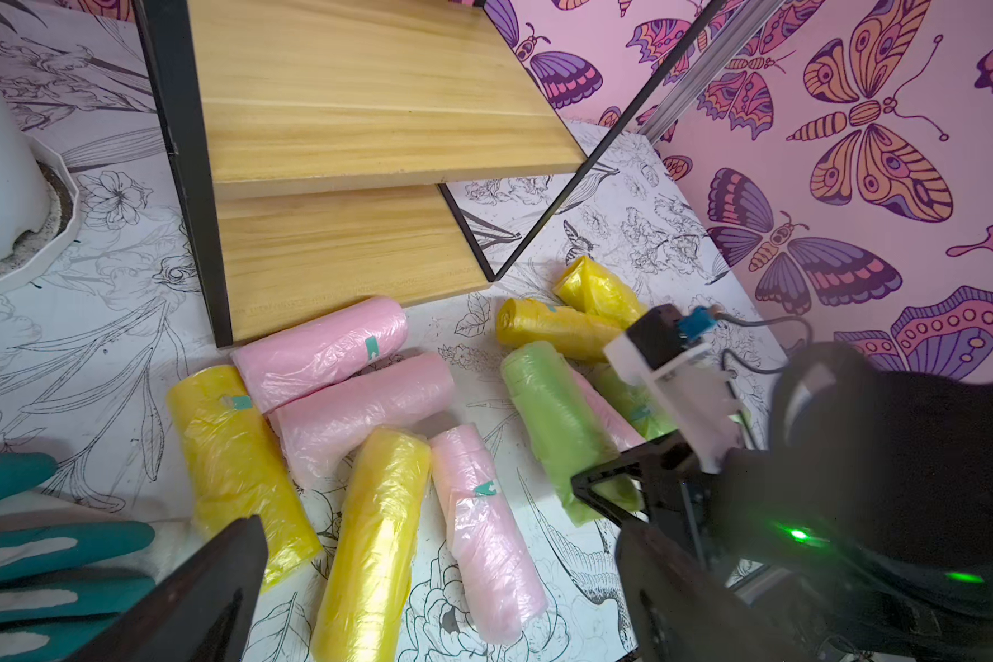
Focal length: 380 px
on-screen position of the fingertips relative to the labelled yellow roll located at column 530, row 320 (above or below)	below
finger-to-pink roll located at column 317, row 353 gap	0.23 m
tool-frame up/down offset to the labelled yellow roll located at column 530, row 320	0.08 m down
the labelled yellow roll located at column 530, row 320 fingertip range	0.32 m
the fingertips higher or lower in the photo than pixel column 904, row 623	higher
